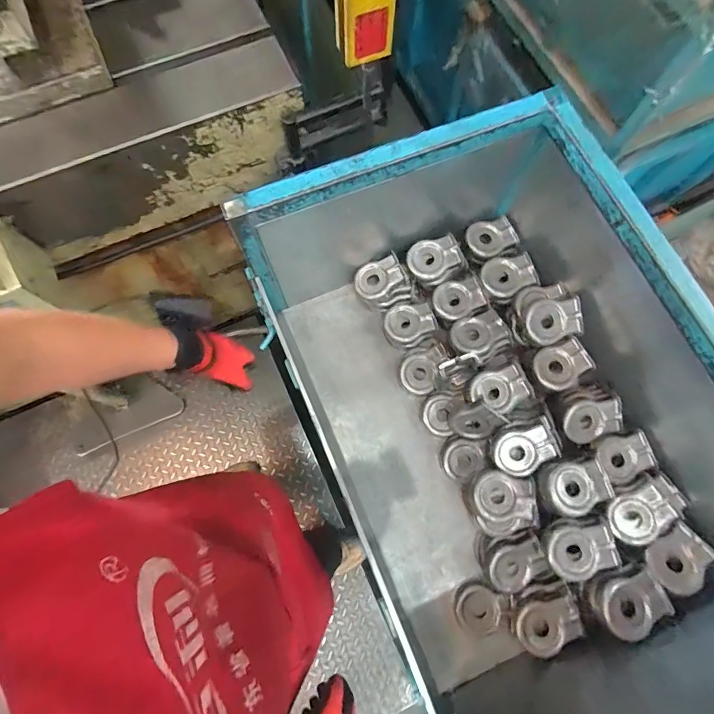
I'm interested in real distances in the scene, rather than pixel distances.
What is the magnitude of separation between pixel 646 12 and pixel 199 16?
0.89 m

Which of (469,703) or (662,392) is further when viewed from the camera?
(662,392)

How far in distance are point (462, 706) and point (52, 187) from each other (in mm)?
1138

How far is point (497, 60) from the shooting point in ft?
4.42

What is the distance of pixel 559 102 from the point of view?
2.337 feet

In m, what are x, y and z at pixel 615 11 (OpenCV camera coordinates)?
(0.564, -0.752, 0.882)

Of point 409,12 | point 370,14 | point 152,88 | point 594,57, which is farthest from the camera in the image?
point 409,12

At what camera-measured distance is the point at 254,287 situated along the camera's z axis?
817 mm

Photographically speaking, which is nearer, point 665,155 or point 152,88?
point 152,88

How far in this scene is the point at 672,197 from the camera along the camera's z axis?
1655mm

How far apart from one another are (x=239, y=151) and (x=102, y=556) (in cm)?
68.3

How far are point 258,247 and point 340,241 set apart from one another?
0.18 metres

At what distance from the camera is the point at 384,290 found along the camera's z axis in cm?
94.0

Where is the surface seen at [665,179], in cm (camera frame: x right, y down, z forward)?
(108.6, -62.1, 141.2)

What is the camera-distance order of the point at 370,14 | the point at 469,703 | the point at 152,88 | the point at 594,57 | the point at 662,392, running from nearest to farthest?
the point at 370,14, the point at 152,88, the point at 469,703, the point at 662,392, the point at 594,57

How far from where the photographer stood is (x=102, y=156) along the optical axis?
0.61 metres

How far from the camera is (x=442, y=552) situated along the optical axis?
33.72 inches

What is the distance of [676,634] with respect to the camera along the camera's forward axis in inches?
27.00

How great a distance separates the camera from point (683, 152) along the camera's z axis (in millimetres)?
1255

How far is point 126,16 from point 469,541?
1146 millimetres

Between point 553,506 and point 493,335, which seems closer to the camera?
point 553,506

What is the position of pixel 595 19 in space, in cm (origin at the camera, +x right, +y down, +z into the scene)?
(54.6, -77.2, 92.7)

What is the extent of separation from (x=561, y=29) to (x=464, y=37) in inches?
17.48
